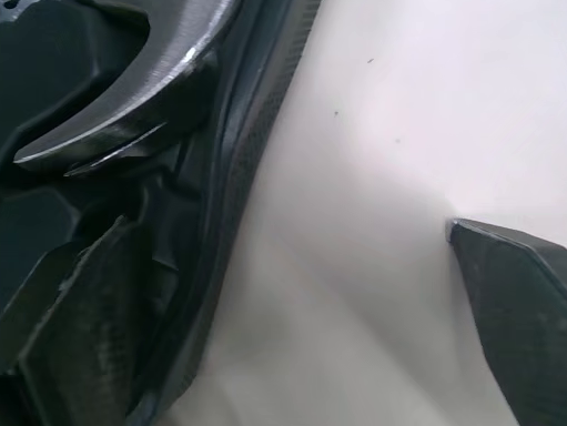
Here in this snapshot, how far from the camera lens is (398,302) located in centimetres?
10.2

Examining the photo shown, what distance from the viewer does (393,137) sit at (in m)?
0.104

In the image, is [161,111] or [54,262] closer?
[54,262]

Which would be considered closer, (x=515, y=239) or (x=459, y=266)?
(x=515, y=239)

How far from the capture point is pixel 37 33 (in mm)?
93

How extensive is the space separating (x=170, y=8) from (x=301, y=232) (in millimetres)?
56

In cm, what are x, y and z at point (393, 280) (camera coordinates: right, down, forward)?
(2.5, 1.6, 10.2)

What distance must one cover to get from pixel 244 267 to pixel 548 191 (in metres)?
0.071

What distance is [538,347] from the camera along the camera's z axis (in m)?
0.068

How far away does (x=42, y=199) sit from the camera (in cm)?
9.2

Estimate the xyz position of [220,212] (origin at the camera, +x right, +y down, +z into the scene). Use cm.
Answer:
(-1.3, 0.0, 9.1)

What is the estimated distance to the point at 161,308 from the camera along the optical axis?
0.315 feet

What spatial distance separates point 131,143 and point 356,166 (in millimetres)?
51

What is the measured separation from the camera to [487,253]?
0.082 metres

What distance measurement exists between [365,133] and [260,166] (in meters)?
0.027

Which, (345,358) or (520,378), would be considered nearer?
(520,378)

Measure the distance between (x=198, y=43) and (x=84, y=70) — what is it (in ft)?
0.085

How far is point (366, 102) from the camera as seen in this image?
10.6 centimetres

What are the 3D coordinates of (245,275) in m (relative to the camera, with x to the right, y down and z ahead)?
(-0.009, 0.016, 0.108)

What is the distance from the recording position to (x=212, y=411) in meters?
0.108
